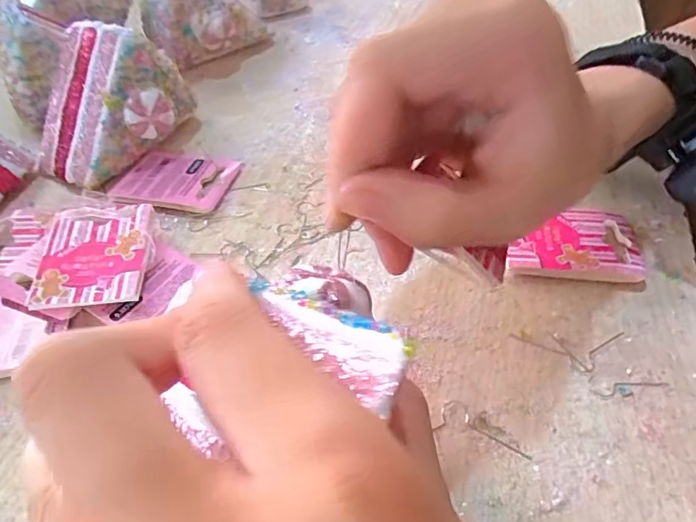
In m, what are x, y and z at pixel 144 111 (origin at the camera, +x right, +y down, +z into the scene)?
(-0.111, -0.082, 0.273)

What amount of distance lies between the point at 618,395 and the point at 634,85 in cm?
12.8

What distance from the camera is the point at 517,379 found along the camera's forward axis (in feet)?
0.633

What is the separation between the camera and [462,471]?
0.170 m

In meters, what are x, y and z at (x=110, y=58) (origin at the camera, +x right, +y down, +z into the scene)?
(-0.125, -0.107, 0.265)

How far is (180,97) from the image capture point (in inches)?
11.92

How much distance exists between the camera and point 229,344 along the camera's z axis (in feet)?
0.295

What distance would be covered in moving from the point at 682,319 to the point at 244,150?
0.239m

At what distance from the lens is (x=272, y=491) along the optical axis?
7.0 cm

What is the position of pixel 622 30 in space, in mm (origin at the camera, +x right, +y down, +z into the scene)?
(226, -190, 414)

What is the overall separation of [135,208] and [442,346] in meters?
0.159

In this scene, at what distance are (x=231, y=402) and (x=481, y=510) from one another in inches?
4.52

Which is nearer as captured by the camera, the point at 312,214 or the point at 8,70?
the point at 312,214

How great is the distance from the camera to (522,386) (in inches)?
7.51

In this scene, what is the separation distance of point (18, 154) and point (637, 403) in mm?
331

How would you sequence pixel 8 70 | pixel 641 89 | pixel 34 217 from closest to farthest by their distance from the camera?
pixel 641 89 < pixel 34 217 < pixel 8 70

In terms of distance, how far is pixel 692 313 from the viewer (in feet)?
0.691

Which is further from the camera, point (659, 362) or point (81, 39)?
point (81, 39)

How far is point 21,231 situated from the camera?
249mm

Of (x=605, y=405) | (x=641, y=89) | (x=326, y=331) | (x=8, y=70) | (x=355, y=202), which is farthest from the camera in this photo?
(x=8, y=70)

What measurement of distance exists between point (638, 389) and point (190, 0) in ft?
1.137

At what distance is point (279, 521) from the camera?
0.067 metres

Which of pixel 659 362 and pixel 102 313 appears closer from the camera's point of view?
pixel 659 362
